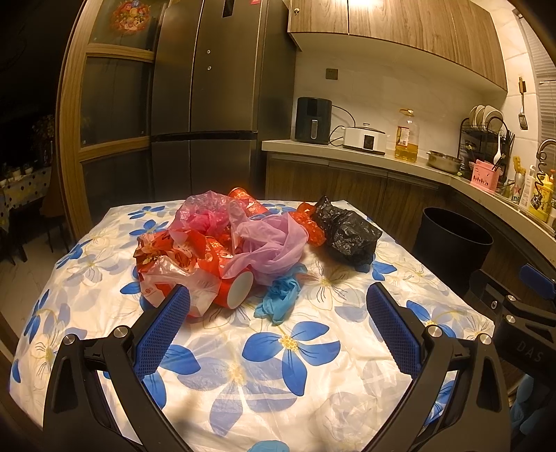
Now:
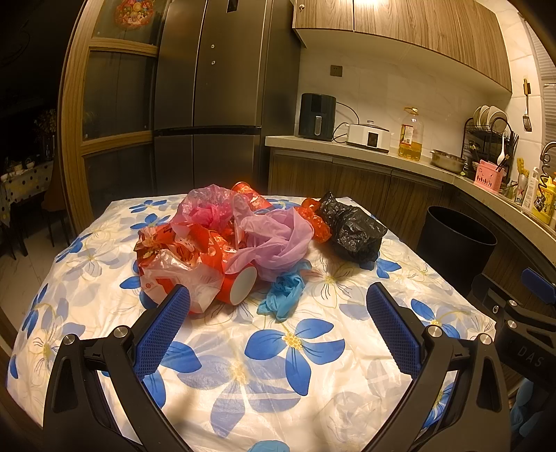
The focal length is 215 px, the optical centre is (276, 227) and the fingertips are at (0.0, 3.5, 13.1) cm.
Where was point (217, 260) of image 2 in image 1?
[214, 266]
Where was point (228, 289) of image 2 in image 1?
[225, 293]
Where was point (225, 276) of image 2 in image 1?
[221, 280]
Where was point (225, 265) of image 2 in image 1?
[221, 270]
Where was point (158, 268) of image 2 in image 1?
[157, 274]
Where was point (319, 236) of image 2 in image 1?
[314, 240]
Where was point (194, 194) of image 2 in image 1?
[191, 200]
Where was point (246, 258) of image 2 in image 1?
[242, 263]
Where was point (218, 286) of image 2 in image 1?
[215, 290]
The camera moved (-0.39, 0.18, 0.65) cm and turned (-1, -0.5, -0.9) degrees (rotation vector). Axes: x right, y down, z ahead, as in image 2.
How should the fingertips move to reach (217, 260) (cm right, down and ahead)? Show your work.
Same point in image 1: (214, 266)
Lens distortion: small
Without the rotation = (214, 266) rotated by (1, 0.5, 0.9) degrees = (216, 261)
Parallax in x = 216 − 217 = -1 px, too small to triangulate
Depth by eye ≈ 19.9 cm
Right of the camera ≈ -5.7 cm
Down from the camera ≈ 3.2 cm
From the fingertips = (right, down, depth) − fingertips = (-5.7, 3.2, 19.9) − (0.0, 3.5, 13.1) = (-5.7, -0.3, 6.8) cm
If I closed now, would that point be between the fingertips? no
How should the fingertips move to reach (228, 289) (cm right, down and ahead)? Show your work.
Same point in image 1: (225, 293)
Lens distortion: small
Without the rotation = (225, 293) rotated by (1, 0.5, 0.9) degrees = (226, 288)
Parallax in x = 226 − 228 = -2 px, too small to triangulate
Depth by eye ≈ 20.8 cm
Right of the camera ≈ -4.9 cm
Down from the camera ≈ 6.2 cm
From the fingertips = (right, down, depth) − fingertips = (-4.9, 6.2, 20.8) − (0.0, 3.5, 13.1) = (-4.9, 2.7, 7.7) cm
If I closed now, would that point be between the fingertips? no
